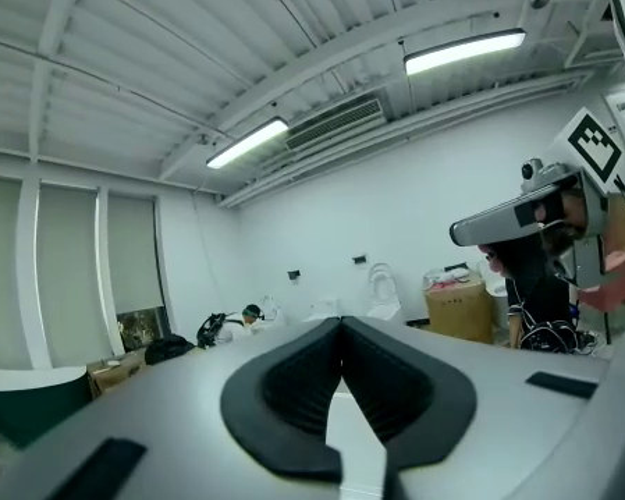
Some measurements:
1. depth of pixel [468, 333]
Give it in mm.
1625
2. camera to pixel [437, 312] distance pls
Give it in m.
1.765
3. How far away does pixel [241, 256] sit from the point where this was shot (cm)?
390.0
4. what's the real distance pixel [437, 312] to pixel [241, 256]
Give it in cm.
331.4
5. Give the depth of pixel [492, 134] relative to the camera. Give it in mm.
1878
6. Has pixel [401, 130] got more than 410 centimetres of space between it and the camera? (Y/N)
N
